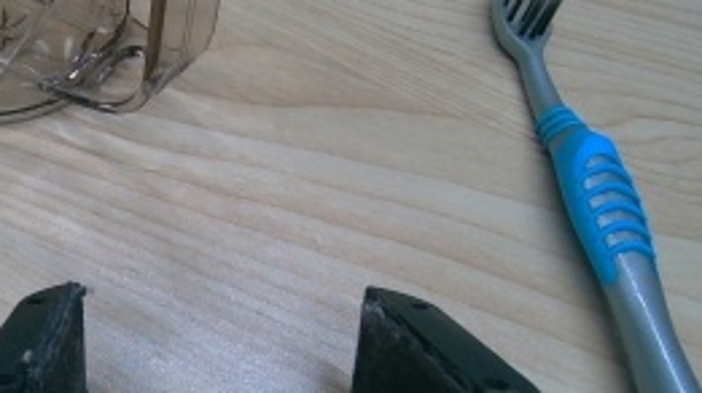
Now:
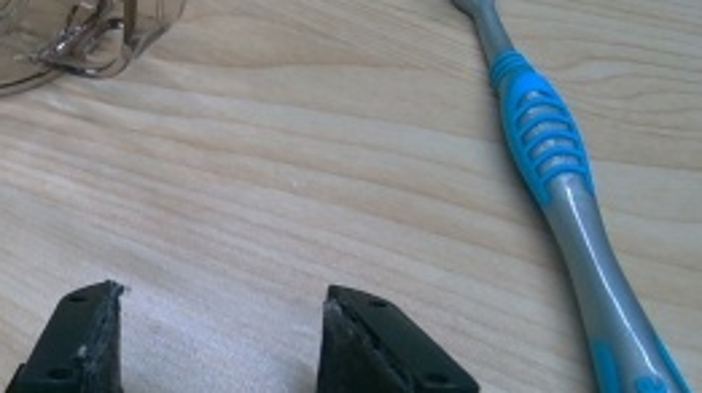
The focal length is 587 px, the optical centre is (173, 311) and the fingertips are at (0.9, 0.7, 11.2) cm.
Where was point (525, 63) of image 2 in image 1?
[580, 122]
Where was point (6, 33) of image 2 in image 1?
[16, 55]
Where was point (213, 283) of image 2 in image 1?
[228, 351]
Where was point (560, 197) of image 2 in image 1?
[625, 277]
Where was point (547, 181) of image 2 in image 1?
[612, 258]
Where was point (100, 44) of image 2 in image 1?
[116, 71]
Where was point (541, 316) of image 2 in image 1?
out of view
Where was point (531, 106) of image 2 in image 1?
[595, 172]
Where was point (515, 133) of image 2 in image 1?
[577, 201]
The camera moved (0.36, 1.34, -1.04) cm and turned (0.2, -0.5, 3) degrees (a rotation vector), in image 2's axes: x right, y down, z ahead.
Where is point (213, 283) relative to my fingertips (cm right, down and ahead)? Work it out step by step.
In image 1: (228, 351)
Lens distortion: small
Corrected for the turn = (228, 351) rotated by (-0.2, 0.5, -3) degrees = (235, 350)
Shift in y = 350 − 283 = 67 px
Pixels from centre = 350 − 311 = 39 px
Depth = (focal length × move down − pixels from centre × move ahead) / shift = (587 × 1.34 − 39 × (-1.04)) / 67 = (786.58 − (-40.56)) / 67 = 827.14 / 67 = 12.3 cm
Right of the camera = (x − centre x) × depth / focal length = (213 − 173) × 12.3 / 587 = 0.8 cm
Down from the camera = (y − centre y) × depth / focal length = (283 − 311) × 12.3 / 587 = -0.6 cm
From the fingertips = (right, down, depth) − fingertips = (0.8, -0.6, 12.3) − (0.9, 0.7, 11.2) = (-0.1, -1.3, 1.1) cm
Between the fingers? maybe
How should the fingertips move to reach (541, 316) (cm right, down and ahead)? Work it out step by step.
In image 1: out of view, so can't triangulate
Depth by eye ≈ 11.8 cm
Right of the camera = (x − centre x) × depth / focal length = (541 − 173) × 11.8 / 587 = 7.4 cm
Down from the camera = (y − centre y) × depth / focal length = (316 − 311) × 11.8 / 587 = 0.1 cm
From the fingertips = (right, down, depth) − fingertips = (7.4, 0.1, 11.8) − (0.9, 0.7, 11.2) = (6.5, -0.6, 0.6) cm
Between the fingers? no
